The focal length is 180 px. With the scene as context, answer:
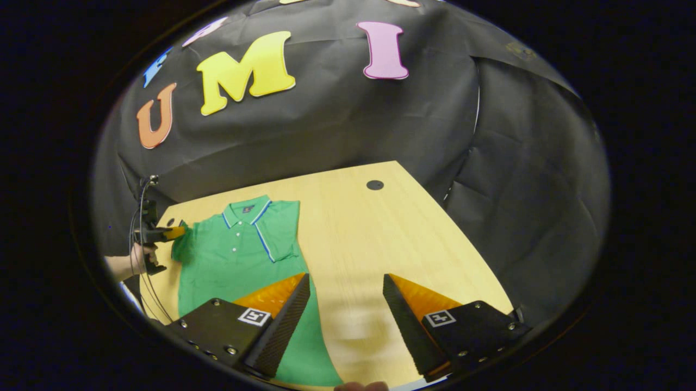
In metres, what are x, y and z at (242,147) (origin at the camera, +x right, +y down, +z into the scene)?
(-0.374, -0.211, 0.511)

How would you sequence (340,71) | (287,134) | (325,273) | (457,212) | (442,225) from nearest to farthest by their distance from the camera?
(325,273) < (442,225) < (340,71) < (287,134) < (457,212)

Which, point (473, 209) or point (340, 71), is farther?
point (473, 209)

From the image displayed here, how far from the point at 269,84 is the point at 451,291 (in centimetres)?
75.7

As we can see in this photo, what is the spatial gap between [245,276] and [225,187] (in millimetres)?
481

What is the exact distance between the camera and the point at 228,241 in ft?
1.248

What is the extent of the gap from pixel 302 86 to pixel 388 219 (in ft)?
1.692

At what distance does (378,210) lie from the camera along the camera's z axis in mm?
443

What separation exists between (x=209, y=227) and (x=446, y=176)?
1005mm

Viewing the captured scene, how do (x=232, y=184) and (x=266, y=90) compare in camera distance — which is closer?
(x=266, y=90)

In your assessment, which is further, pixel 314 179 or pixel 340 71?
pixel 314 179

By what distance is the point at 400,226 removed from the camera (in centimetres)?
39.0

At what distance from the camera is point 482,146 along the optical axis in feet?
1.875

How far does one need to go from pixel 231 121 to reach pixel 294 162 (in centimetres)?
29.8

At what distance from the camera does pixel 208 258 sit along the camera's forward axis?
12.76 inches

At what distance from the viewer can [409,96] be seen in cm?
48.7

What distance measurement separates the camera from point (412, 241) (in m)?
0.349

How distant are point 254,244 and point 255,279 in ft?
0.367

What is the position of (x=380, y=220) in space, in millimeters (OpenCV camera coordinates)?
(77, 54, 416)

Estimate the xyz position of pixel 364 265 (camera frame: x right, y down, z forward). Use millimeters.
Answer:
(30, 143, 318)

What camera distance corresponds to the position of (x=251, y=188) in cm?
60.8

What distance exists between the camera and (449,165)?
705 millimetres

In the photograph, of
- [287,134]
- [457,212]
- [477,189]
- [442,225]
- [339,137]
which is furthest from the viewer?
[457,212]
